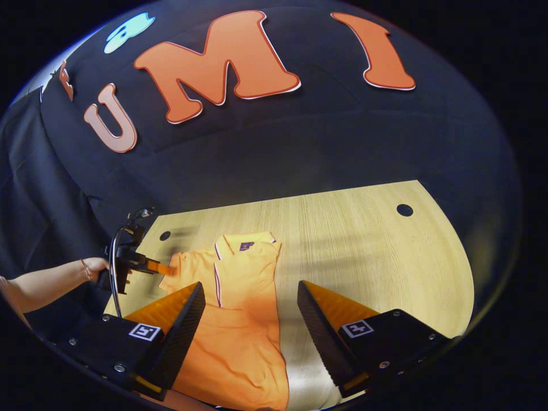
[INFO] point-to-point distance the wooden table located at (370, 251)–the orange shirt located at (236, 319) (centimeters): 35.0
[INFO] sensor-to-wooden table located at (370, 251) distance (centimeters): 38.5
[INFO] the orange shirt located at (236, 319) range from camera (centimeters): 31.1
